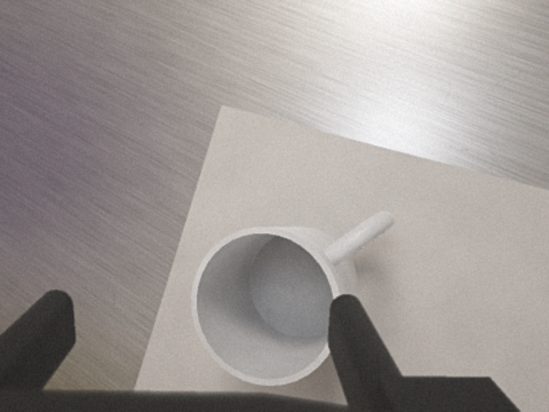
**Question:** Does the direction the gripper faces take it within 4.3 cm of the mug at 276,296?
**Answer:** no

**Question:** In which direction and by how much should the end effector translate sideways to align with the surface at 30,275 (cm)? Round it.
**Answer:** 17 cm left

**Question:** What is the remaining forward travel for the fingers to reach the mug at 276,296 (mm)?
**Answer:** about 175 mm

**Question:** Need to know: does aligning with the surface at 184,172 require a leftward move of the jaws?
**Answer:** yes

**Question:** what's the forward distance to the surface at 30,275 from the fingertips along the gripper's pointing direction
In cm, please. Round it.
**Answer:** about 25 cm

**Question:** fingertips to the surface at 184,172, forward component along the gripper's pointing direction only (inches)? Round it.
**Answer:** about 9 in

